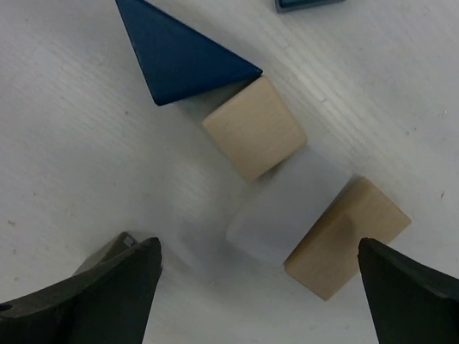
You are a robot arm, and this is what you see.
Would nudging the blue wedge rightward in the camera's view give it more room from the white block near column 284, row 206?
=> No
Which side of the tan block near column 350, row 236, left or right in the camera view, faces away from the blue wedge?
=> Right
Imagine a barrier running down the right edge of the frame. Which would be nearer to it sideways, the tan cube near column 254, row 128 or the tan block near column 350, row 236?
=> The tan block
